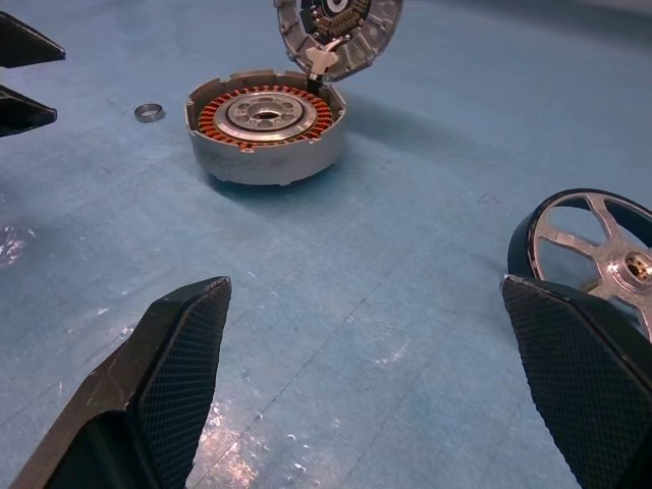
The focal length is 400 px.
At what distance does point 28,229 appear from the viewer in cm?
21.4

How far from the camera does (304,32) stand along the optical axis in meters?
0.266

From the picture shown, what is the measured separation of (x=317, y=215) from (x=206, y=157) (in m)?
0.070

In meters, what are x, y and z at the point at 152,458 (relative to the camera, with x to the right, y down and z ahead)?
(-0.027, 0.034, 0.063)

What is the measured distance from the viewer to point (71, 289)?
0.187 meters

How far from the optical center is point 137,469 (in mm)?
61

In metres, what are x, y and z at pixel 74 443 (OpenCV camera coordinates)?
(-0.034, 0.027, 0.055)

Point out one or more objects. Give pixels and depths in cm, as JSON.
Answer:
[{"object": "rotor", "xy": [596, 256], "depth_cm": 16.4}]

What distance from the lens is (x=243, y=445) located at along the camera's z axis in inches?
5.53

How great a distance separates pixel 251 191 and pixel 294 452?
14.6cm

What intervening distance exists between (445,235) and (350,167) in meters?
0.076

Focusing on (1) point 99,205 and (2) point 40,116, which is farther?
(1) point 99,205

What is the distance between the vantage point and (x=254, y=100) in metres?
0.255

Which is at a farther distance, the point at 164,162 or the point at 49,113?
the point at 164,162

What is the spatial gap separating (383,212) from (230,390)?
0.124 m

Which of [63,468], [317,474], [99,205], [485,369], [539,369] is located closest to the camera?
[63,468]

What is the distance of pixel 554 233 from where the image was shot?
0.168 m

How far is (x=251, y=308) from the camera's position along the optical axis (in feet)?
0.598
